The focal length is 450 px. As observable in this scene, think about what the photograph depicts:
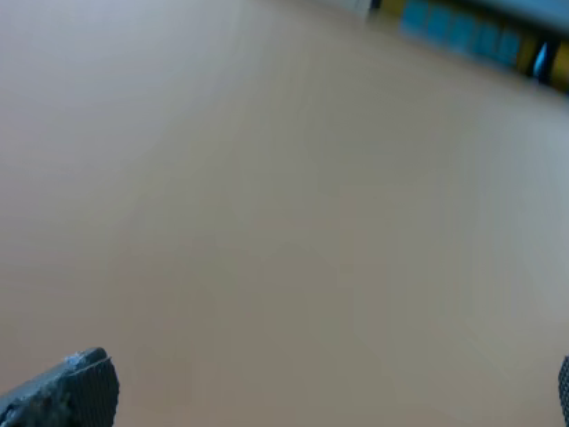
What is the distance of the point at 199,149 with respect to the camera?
63.8 centimetres

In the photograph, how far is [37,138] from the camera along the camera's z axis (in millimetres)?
610

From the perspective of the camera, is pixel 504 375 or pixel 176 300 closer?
pixel 176 300

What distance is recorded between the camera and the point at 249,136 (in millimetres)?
648

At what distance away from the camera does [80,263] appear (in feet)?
2.009

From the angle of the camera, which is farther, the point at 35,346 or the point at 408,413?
the point at 408,413

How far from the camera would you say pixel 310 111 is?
2.172 feet

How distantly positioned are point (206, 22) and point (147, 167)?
22.0cm

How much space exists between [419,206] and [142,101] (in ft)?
1.398

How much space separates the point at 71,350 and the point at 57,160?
9.56 inches

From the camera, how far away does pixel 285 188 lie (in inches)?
25.69

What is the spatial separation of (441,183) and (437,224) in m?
0.067

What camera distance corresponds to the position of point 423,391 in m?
0.677

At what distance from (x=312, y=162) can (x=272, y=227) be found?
11.2 centimetres

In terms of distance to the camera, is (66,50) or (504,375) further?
(504,375)

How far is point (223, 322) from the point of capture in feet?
2.084

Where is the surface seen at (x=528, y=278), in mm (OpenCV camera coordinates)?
(411, 110, 710)

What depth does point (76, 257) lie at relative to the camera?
0.612 metres

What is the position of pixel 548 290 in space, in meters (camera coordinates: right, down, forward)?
(0.453, 0.133, 0.715)

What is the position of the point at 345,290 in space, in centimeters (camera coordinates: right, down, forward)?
(9.3, 11.5, 66.2)

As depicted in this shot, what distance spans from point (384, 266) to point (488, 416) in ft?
1.016
